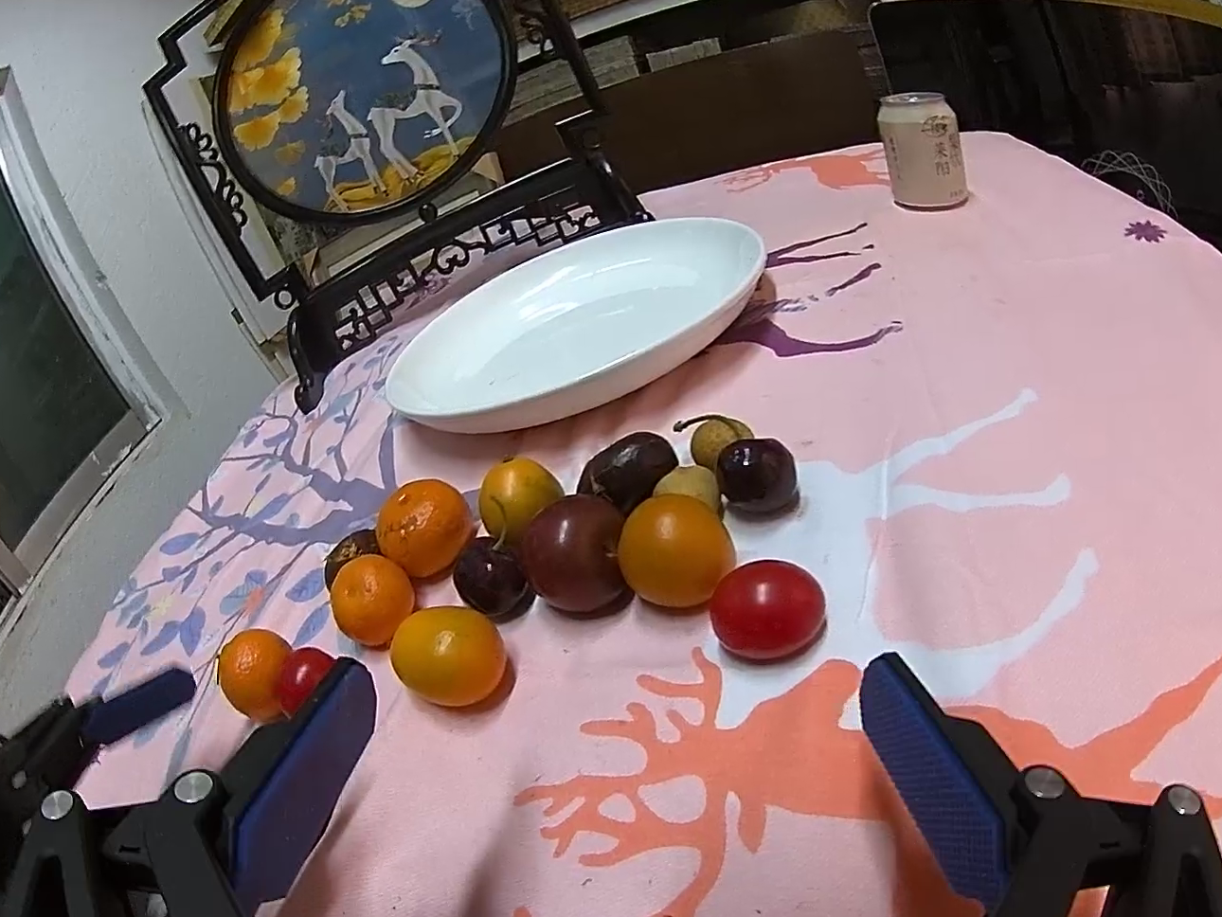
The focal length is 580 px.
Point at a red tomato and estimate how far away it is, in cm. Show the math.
Pixel: (765, 609)
Edges: (710, 624), (825, 598)
Span in the image = √((825 - 710)² + (624 - 598)²) = 118 px
Actual span ≈ 3.4 cm
Distance from the camera = focal length × actual span / span in the image = 580 × 3.4 / 118 = 16.7 cm
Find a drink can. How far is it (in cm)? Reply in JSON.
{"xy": [922, 152], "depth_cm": 33.7}
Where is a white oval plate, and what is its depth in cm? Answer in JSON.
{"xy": [579, 328], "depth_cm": 38.5}
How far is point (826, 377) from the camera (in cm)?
25.7
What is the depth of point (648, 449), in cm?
21.7
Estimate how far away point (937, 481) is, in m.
0.186
